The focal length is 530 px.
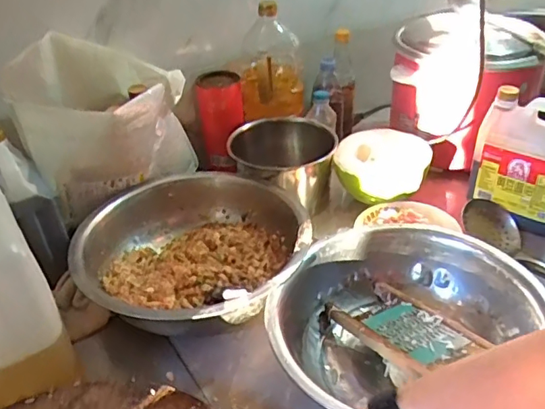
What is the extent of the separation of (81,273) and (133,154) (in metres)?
0.235

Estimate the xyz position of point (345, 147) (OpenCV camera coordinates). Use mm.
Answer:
(133, -104, 966)

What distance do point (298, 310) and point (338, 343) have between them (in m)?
0.084

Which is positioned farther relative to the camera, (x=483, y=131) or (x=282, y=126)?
(x=282, y=126)

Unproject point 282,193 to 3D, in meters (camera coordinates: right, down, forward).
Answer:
(0.018, -0.018, 0.876)

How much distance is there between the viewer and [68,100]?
92.8 cm

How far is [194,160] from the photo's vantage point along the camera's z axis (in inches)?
40.94

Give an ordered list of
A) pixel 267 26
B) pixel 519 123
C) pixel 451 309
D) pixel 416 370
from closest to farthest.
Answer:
pixel 416 370 → pixel 451 309 → pixel 519 123 → pixel 267 26

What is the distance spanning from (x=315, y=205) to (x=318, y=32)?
0.436m

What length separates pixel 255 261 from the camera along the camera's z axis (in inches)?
32.85

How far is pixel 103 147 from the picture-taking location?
825 mm

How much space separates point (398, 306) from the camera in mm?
693

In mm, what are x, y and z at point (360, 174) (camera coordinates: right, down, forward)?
(155, -53, 923)

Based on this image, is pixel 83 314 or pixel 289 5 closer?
pixel 83 314

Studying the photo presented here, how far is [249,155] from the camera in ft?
3.426

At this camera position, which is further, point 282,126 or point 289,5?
point 289,5

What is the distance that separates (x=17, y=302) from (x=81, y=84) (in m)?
0.475

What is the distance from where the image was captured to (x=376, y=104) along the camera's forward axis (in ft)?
4.516

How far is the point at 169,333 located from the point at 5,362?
19.6 centimetres

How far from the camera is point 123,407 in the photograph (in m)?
0.598

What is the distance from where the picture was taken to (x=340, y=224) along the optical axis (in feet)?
3.283

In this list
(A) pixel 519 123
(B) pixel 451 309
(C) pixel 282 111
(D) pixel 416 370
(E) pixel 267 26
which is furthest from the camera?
(C) pixel 282 111

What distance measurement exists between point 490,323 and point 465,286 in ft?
0.202
